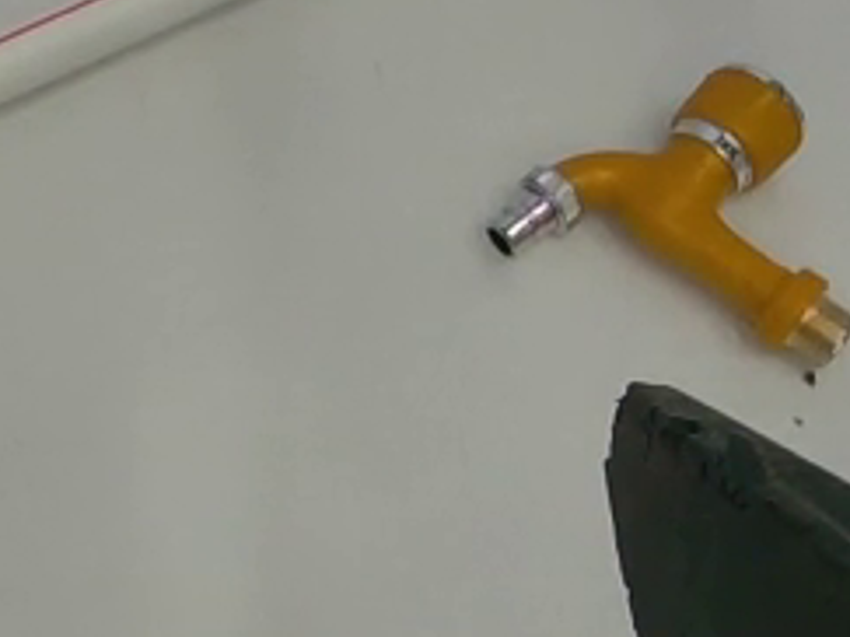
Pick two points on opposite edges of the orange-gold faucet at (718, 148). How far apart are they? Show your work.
Actual size ≈ 7.1 cm
Edges: (676, 264), (747, 70)
Size in pixels = sqrt((747 - 676)^2 + (264 - 70)^2) = 207 px
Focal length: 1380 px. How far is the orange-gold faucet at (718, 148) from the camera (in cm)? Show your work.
Distance from the camera = focal length * actual size / size in pixels = 1380 * 7.1 / 207 = 47.3 cm
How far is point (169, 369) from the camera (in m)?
0.442
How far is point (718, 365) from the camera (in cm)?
43.4
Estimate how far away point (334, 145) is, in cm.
49.0
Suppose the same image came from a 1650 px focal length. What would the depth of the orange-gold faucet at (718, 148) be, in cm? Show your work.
Distance from the camera = focal length * actual size / size in pixels = 1650 * 7.1 / 207 = 56.6 cm
